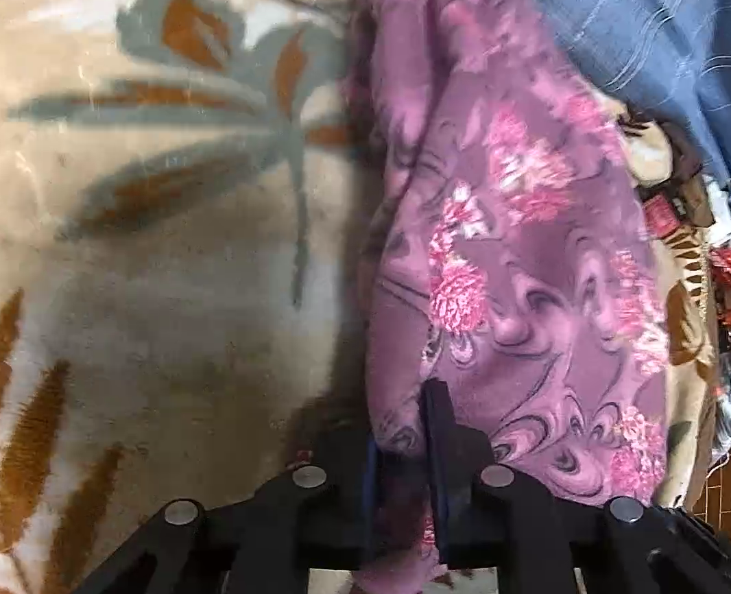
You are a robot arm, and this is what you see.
Find the depth of the point at [526, 298]. Tell me briefly. Answer: Around 13 centimeters.
Estimate the camera's range to the point at [101, 54]. Tell me briefly. Answer: Looks like 10 centimeters.
Of the point at [650, 355] and the point at [596, 0], which lies nearer to the camera? Answer in a sentence. Answer: The closer one is the point at [650, 355].
Depth of the point at [111, 406] from the viewer? Tell me briefly. Answer: 9 centimeters from the camera.
Which is nearer in depth, the point at [132, 518] or the point at [478, 308]? Tell me briefly. Answer: the point at [132, 518]
